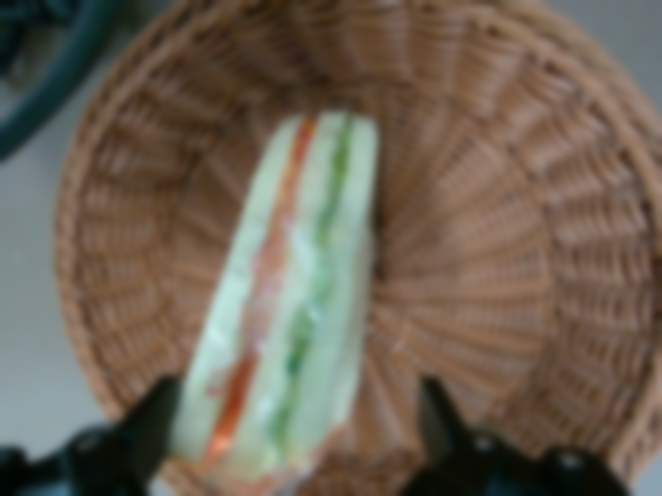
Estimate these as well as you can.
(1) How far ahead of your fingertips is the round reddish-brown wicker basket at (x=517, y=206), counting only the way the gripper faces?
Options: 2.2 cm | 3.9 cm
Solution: 3.9 cm
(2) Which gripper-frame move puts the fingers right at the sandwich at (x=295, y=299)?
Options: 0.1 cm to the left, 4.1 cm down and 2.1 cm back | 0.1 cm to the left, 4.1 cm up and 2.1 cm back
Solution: 0.1 cm to the left, 4.1 cm up and 2.1 cm back
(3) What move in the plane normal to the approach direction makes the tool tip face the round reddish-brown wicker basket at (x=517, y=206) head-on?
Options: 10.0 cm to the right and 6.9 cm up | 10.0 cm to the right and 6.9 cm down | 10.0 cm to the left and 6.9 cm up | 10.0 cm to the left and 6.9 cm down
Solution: 10.0 cm to the right and 6.9 cm up
